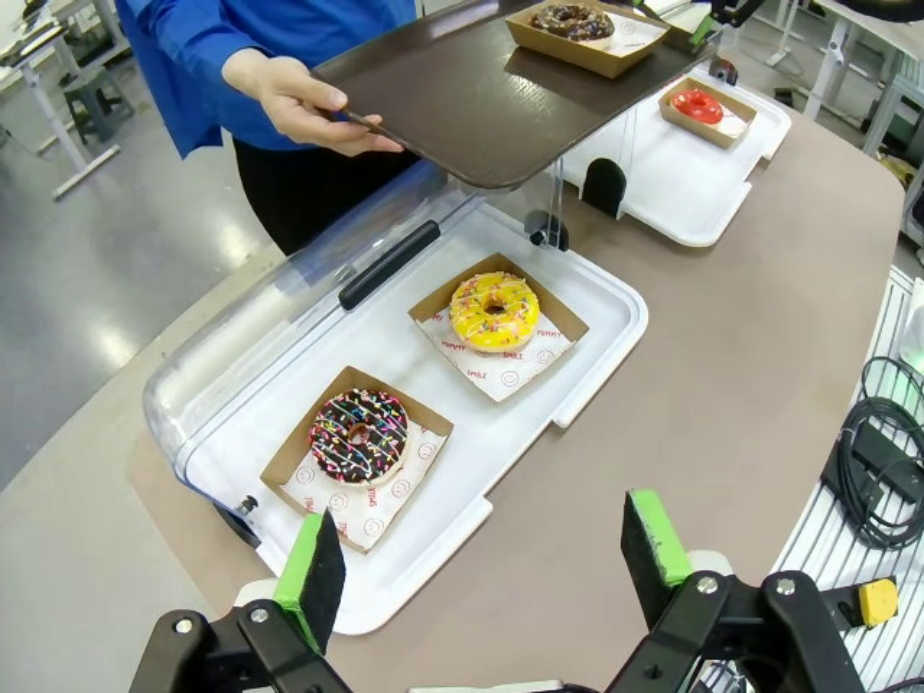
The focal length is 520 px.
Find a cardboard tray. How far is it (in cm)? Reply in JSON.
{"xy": [588, 57], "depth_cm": 44.7}
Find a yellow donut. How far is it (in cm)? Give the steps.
Position in the image: (493, 306)
Edge pixels: (451, 311), (539, 311)
Size in the image = 539 − 451 = 88 px
Physical size ≈ 9.1 cm
Depth = focal length × physical size / size in the image = 520 × 9.1 / 88 = 53.8 cm
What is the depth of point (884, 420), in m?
0.614
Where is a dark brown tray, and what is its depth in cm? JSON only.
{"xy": [493, 109], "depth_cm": 42.8}
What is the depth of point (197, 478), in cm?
46.4
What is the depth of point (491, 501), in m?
0.468
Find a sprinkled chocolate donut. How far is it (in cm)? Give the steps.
Position in the image: (357, 439)
Edge pixels: (352, 482), (364, 390)
Size in the image = √((364 − 352)² + (482 − 390)²) = 93 px
Physical size ≈ 8.7 cm
Depth = focal length × physical size / size in the image = 520 × 8.7 / 93 = 48.6 cm
